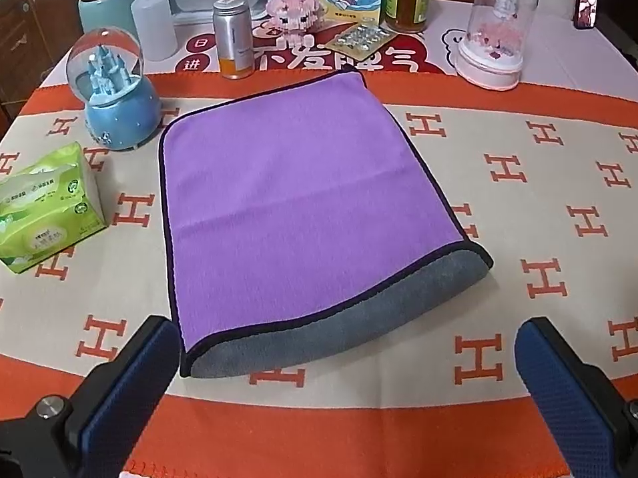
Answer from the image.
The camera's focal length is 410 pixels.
Need to know the nearer one: the green tissue pack or the snow globe. Tell me briefly.

The green tissue pack is the nearer one.

What is the distance between the camera and the folded purple towel? Tell me briefly.

The depth is 42.5 cm.

Before I do anything, I need to know how wide the folded purple towel is. Tell me briefly.

29.4 cm

